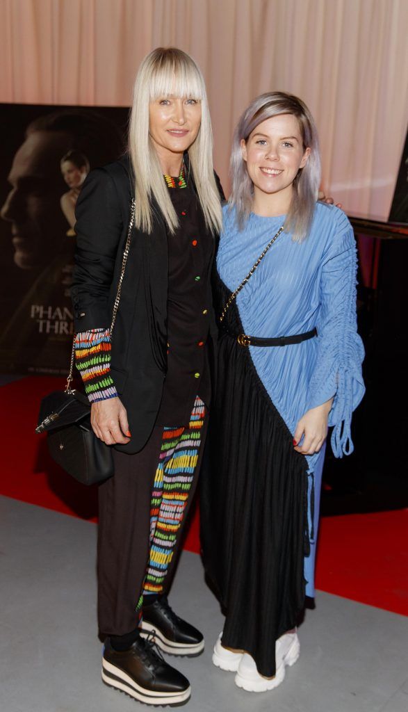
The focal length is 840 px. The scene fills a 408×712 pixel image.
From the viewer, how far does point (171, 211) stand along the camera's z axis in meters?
2.17

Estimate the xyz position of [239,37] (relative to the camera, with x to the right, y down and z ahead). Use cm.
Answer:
(21, -191, 503)

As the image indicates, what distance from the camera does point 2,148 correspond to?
517cm

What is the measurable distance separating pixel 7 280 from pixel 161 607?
3031mm

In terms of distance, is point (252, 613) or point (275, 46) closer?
point (252, 613)

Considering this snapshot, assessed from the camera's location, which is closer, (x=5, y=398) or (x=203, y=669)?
(x=203, y=669)

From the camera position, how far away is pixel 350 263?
2.21 metres

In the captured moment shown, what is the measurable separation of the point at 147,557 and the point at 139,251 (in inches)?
34.5

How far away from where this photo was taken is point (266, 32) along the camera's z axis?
16.3ft

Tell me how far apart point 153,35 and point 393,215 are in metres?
2.14

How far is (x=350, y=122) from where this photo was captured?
4.73 metres

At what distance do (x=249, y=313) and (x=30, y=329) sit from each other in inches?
125

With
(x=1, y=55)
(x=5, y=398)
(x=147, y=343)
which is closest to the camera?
(x=147, y=343)

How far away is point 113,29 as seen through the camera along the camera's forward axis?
5.46 metres

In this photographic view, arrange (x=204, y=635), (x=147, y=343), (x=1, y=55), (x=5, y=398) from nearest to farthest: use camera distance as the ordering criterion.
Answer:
(x=147, y=343) → (x=204, y=635) → (x=5, y=398) → (x=1, y=55)

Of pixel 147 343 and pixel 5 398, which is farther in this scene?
pixel 5 398

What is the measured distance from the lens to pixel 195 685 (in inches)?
97.7

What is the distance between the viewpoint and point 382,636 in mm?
2740

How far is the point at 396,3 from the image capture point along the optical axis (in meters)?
4.45

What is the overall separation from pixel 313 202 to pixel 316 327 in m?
0.35

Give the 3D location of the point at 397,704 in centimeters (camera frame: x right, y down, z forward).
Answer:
(55, 100, 240)

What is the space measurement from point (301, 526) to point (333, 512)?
4.27 feet

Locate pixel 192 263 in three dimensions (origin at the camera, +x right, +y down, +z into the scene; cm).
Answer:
(-3, -25, 223)
